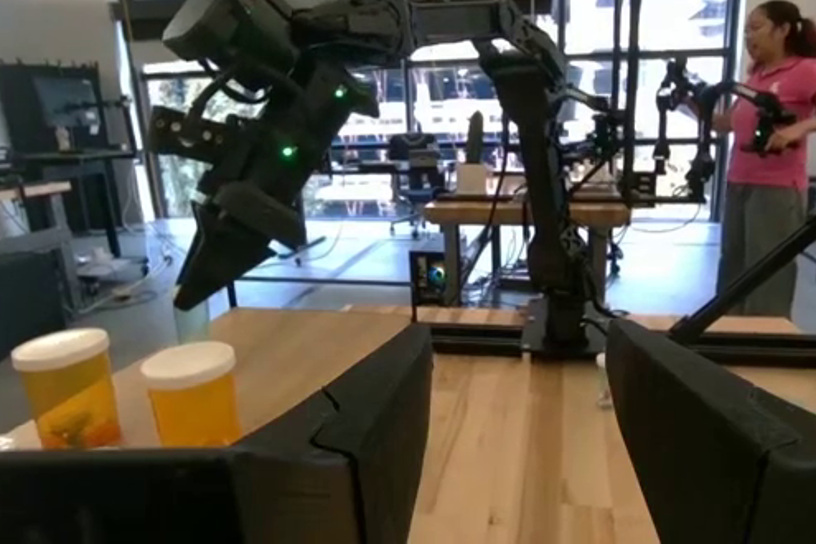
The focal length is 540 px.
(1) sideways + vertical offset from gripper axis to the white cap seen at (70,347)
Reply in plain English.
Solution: Go 24.2 cm to the left and 10.1 cm down.
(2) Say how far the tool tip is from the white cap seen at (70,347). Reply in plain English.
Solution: I'd put it at 31.4 cm.
